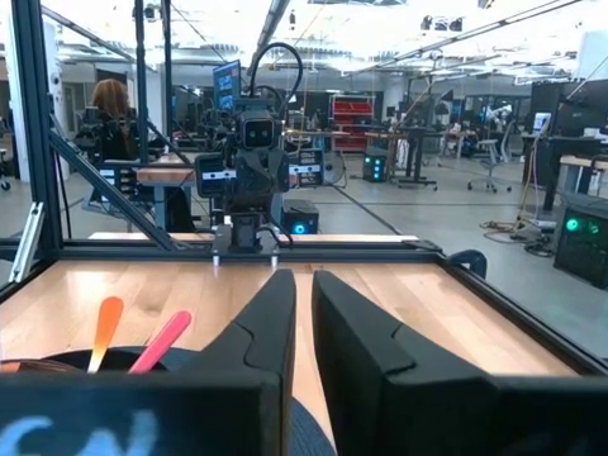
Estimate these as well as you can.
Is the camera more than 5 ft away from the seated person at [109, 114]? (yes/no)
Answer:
yes
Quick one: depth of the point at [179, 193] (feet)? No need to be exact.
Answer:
7 ft
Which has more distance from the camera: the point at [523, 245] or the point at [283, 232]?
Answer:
the point at [523, 245]
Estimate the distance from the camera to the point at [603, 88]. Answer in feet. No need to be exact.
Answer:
12 ft
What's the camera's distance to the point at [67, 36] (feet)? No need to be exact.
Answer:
14 ft
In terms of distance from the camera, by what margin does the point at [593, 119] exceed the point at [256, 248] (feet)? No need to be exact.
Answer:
9 ft
